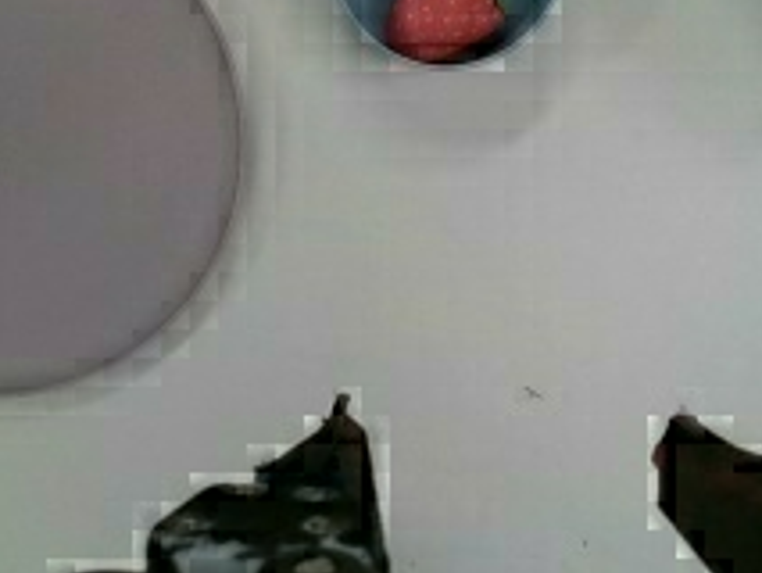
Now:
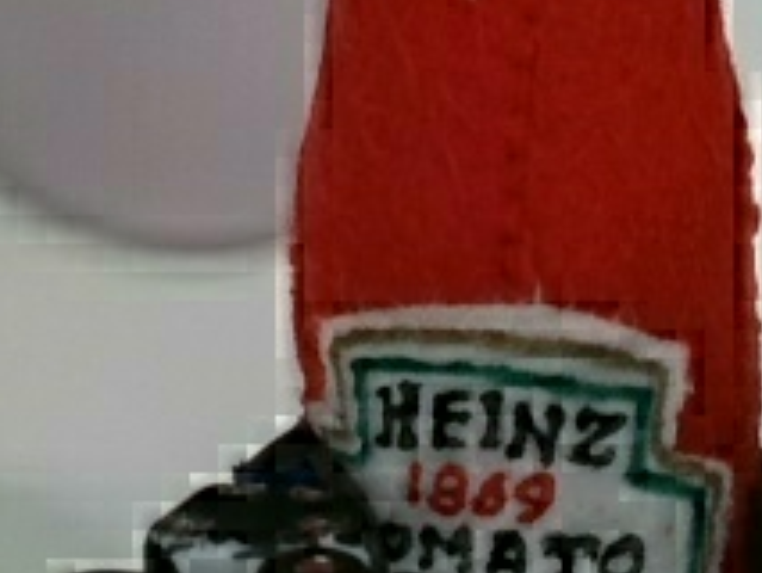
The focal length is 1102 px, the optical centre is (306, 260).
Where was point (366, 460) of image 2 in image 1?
moved
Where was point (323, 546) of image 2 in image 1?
on the gripper
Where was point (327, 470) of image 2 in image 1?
on the gripper
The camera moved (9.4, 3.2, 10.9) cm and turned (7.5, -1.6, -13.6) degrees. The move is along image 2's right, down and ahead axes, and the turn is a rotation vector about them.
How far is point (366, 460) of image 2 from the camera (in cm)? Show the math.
In image 1: it moved, so can't triangulate
Depth ≈ 13.6 cm
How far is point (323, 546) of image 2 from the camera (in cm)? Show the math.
In image 1: it moves with the camera, so can't triangulate
Depth ≈ 11.4 cm
